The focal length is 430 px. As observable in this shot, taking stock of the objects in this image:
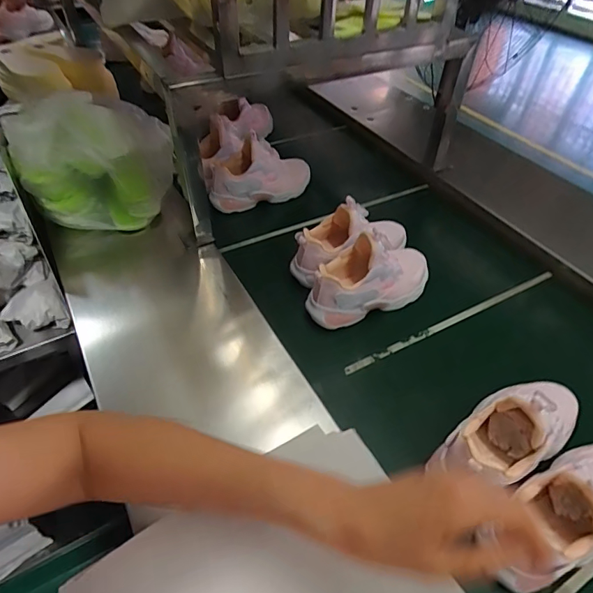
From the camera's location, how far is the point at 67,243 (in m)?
0.748

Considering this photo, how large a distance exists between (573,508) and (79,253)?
793 mm

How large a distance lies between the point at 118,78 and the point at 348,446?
1501 mm

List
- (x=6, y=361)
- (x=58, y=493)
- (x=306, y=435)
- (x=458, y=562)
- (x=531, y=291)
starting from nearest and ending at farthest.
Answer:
(x=458, y=562), (x=58, y=493), (x=306, y=435), (x=6, y=361), (x=531, y=291)

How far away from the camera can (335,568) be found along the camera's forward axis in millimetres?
344

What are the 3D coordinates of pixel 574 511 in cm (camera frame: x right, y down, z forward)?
(27.4, 21.2, 42.6)

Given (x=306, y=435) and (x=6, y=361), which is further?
(x=6, y=361)

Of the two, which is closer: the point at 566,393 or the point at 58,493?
the point at 58,493

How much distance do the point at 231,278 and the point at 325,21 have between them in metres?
0.431

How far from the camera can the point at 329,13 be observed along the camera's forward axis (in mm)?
583

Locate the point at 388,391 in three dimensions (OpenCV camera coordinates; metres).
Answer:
(0.126, 0.131, 0.595)

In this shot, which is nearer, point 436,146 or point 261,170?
point 261,170

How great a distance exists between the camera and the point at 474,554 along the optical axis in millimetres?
267

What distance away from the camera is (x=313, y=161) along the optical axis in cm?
110.8

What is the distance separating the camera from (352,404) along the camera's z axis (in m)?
0.591

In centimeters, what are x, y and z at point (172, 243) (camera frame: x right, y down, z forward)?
(-23.3, -9.9, 81.4)

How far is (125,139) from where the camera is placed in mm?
751

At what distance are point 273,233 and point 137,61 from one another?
37.4cm

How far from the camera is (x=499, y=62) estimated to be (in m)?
1.476

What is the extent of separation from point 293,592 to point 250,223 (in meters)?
0.673

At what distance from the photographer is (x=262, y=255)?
31.30 inches

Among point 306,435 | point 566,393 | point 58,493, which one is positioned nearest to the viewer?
point 58,493

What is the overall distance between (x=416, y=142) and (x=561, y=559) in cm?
123.6
